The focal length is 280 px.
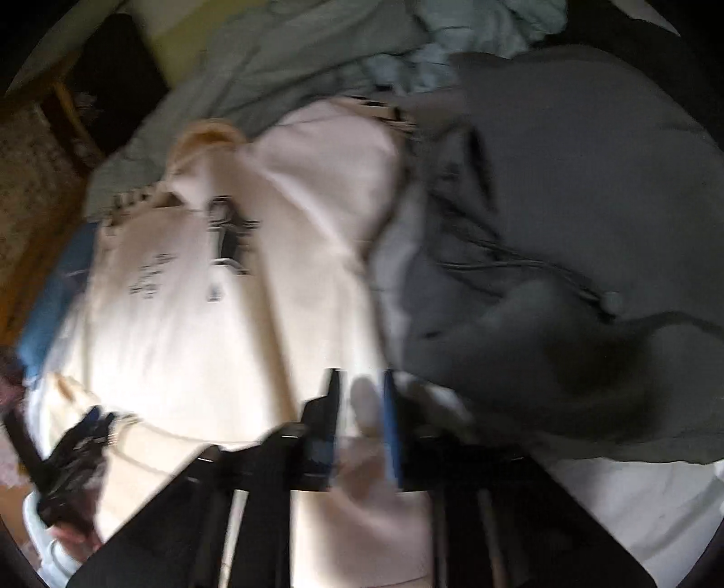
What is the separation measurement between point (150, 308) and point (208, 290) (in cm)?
11.5

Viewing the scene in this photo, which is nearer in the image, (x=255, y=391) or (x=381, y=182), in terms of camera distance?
(x=255, y=391)

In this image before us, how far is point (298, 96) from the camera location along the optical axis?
49.5cm

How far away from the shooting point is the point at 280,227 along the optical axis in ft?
0.695

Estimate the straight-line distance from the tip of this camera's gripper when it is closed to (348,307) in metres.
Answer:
0.049

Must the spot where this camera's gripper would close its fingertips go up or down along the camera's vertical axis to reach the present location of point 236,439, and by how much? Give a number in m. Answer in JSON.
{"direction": "down", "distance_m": 0.057}

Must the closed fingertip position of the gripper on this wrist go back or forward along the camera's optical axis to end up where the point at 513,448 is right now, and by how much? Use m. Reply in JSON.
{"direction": "back", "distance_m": 0.061}

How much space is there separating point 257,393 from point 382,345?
0.088 m

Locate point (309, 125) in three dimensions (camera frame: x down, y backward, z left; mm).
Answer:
(-194, -252, 57)

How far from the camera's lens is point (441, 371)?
0.113 meters

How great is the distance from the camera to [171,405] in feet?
0.642

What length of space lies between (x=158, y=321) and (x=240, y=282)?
0.163 metres

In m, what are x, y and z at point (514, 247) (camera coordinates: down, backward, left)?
(-0.027, -0.116, -0.072)

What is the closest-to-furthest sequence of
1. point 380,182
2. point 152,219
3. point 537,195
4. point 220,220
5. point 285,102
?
point 537,195
point 380,182
point 220,220
point 152,219
point 285,102

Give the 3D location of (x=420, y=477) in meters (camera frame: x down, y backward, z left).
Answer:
(0.049, -0.067, -0.016)

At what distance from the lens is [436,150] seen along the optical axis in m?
0.152

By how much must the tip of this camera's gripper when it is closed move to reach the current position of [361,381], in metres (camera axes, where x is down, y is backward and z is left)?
(0.002, -0.007, 0.001)

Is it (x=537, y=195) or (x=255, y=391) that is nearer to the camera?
(x=537, y=195)

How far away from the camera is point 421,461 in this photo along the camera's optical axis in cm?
7.0

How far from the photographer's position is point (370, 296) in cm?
16.2

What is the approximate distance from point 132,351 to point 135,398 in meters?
0.072

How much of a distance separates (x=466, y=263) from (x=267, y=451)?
114mm

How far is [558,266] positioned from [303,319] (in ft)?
0.478

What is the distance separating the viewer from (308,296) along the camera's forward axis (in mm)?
178

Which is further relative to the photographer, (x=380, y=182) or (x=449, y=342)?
(x=380, y=182)

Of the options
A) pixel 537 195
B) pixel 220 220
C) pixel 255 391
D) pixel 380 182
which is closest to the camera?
pixel 537 195

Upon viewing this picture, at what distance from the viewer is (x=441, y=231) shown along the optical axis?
143mm
